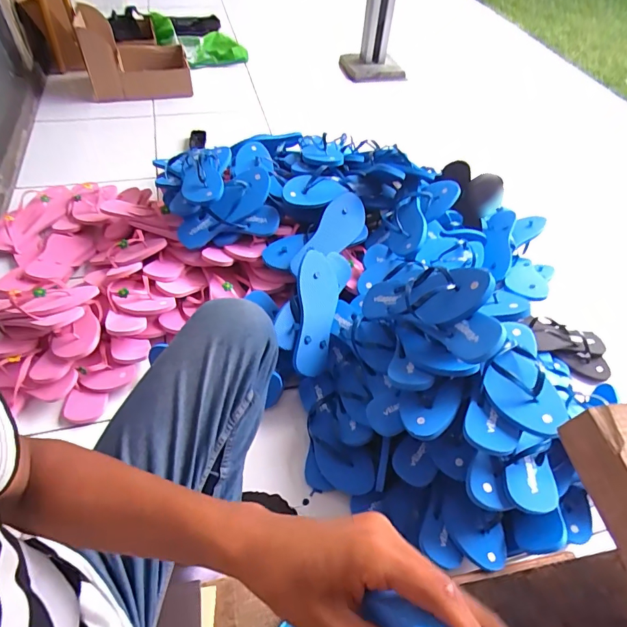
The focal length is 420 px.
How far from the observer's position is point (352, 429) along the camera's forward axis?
0.744 m

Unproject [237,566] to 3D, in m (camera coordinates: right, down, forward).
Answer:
(-0.047, 0.157, 0.261)

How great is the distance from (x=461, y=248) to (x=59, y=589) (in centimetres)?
92.6

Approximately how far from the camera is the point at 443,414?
62.5 cm

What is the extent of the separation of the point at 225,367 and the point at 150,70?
132.4 cm

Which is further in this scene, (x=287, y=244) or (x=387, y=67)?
(x=387, y=67)

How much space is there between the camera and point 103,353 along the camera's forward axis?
0.812m

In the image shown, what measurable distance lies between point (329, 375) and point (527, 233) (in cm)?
67.9

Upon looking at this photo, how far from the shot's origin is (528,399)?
59.1 centimetres

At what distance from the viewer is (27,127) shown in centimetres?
123.3

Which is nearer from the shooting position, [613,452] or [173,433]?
[613,452]

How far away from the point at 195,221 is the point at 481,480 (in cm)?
73.9

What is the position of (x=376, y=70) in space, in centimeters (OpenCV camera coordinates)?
(25.4, -97.3, 168.3)

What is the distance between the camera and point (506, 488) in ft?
1.936

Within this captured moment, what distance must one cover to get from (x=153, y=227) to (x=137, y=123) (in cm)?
60.3

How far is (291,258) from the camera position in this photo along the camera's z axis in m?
0.907

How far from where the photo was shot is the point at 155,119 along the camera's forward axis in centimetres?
140.3

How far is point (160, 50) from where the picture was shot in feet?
4.502

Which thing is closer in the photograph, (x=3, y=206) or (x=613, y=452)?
(x=613, y=452)

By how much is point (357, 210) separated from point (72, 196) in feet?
2.337

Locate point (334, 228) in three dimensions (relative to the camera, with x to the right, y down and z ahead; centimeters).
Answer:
(4.5, -18.4, 90.4)

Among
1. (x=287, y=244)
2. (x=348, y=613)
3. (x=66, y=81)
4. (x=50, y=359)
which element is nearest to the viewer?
(x=348, y=613)

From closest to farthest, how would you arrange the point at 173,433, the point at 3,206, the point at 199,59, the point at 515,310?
the point at 173,433
the point at 515,310
the point at 3,206
the point at 199,59
